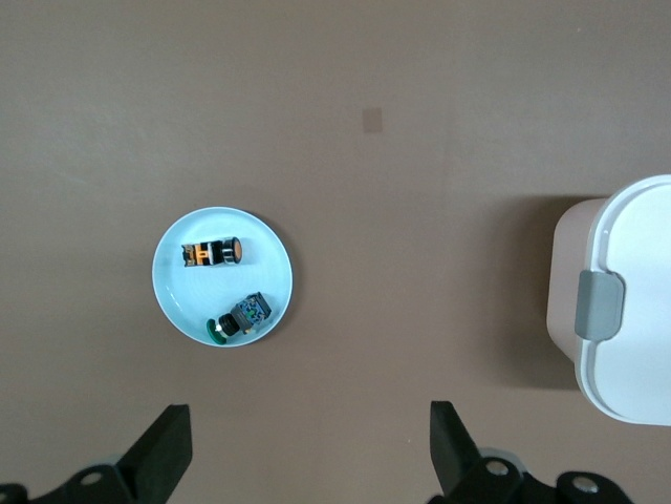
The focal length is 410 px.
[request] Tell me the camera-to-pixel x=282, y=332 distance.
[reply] 21.8 inches
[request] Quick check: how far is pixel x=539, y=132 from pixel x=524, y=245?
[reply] 5.5 inches
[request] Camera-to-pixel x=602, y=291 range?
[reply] 14.5 inches
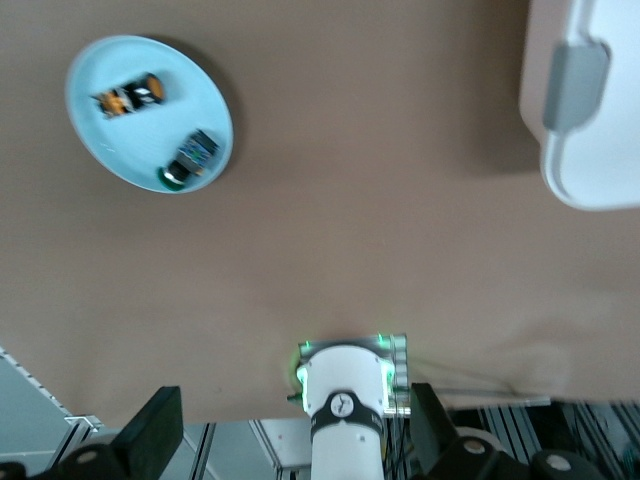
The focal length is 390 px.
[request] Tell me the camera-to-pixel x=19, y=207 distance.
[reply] 21.8 inches
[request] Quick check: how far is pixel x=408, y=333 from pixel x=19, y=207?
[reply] 25.3 inches
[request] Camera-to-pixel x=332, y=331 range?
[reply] 27.3 inches
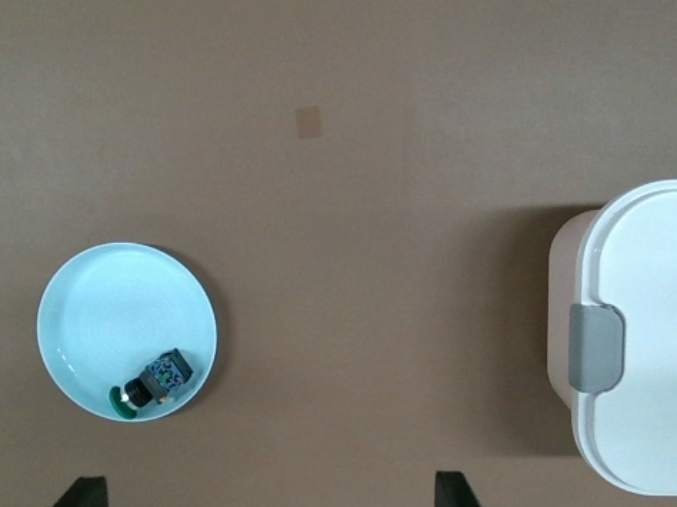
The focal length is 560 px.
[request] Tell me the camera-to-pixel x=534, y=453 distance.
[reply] 22.6 inches
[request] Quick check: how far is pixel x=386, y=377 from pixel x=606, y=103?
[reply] 13.4 inches
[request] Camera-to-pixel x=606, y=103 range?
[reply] 21.5 inches
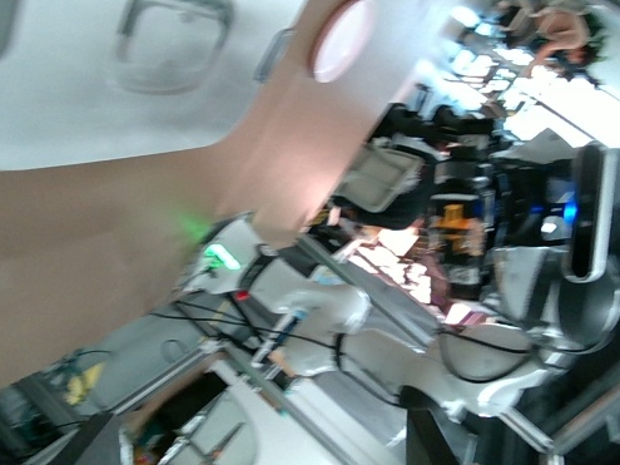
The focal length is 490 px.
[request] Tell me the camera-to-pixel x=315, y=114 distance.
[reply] 45.3 inches
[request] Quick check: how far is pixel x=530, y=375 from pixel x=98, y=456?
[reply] 32.0 inches
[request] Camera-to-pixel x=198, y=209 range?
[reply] 39.3 inches
